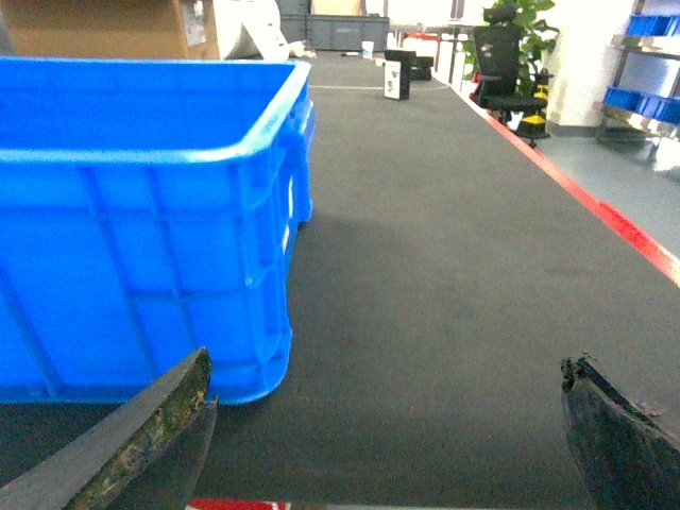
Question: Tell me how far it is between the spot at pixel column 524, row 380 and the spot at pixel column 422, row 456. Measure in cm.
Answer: 9.7 cm.

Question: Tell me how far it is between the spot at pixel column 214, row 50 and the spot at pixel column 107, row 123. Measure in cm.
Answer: 88.6 cm.

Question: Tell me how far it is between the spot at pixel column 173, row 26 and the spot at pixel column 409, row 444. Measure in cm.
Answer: 112.2 cm.

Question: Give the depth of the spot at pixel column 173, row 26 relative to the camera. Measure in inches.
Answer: 40.2 in.

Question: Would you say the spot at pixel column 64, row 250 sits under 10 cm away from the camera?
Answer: No.

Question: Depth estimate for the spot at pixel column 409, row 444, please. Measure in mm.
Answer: 264 mm.

